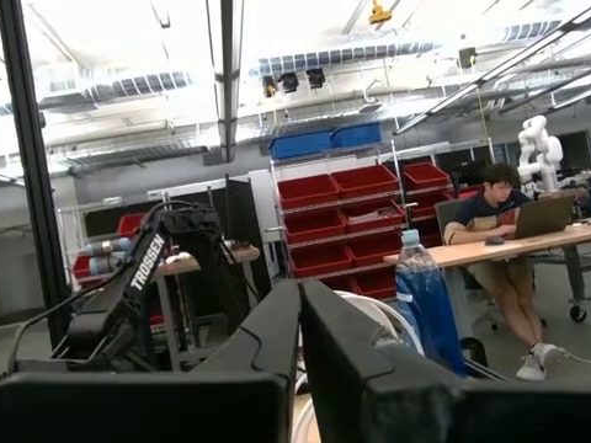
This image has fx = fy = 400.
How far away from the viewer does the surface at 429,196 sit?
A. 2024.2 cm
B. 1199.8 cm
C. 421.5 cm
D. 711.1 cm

C. 421.5 cm

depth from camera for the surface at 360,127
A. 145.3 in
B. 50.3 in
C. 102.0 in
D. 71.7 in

A. 145.3 in

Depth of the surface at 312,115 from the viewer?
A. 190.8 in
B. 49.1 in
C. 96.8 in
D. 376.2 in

A. 190.8 in

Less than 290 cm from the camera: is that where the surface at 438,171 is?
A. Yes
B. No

B. No

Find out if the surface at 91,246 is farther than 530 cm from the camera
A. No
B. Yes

A. No

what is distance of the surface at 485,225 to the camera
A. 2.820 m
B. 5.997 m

A. 2.820 m

